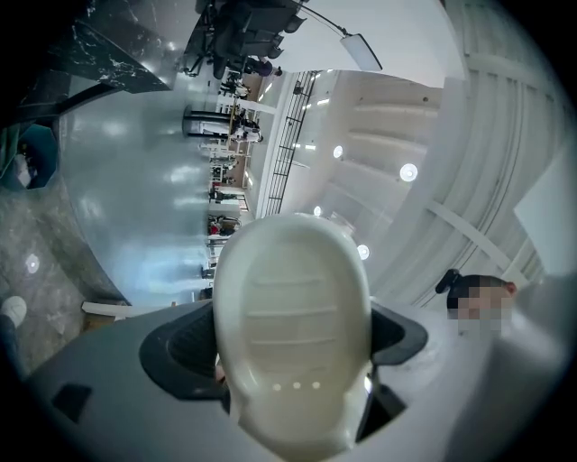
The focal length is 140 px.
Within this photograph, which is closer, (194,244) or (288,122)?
(194,244)

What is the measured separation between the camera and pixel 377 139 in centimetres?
462.6

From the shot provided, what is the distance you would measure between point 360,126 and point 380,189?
11.222 feet

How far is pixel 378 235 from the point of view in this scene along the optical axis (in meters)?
4.85

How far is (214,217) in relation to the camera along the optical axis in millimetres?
5775

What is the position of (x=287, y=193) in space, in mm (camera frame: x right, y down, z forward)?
(-230, -2134, 7214)

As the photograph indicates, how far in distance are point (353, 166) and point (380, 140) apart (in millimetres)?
1687

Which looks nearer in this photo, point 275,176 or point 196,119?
point 196,119

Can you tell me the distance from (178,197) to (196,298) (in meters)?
2.35

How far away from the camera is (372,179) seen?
5047mm

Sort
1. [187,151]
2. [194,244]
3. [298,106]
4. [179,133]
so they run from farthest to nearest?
[298,106], [194,244], [187,151], [179,133]

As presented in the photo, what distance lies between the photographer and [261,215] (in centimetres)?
725.7

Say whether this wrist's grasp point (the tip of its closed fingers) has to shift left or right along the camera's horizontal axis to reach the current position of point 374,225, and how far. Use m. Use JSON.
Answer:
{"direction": "right", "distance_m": 3.342}

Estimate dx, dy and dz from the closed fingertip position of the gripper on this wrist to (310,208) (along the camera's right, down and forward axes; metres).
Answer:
(1.141, -1.492, 7.929)

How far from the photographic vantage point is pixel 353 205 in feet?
19.43

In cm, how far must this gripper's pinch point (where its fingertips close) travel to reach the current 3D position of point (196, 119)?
266.4

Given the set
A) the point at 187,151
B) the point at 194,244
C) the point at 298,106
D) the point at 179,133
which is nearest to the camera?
the point at 179,133

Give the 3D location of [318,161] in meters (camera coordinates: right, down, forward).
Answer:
(1.423, -3.755, 6.569)

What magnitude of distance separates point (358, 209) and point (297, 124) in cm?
492.5

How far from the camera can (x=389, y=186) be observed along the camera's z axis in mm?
4438

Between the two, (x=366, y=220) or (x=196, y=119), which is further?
(x=366, y=220)

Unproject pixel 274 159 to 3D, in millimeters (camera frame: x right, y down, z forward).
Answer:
(-771, -3369, 5764)

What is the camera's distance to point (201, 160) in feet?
11.55

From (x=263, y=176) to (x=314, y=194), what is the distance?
3.06m

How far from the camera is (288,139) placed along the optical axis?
5.68 m

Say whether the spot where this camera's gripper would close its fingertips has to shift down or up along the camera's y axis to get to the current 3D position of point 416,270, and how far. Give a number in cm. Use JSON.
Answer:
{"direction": "down", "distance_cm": 39.7}

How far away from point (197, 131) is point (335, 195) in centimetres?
639.2
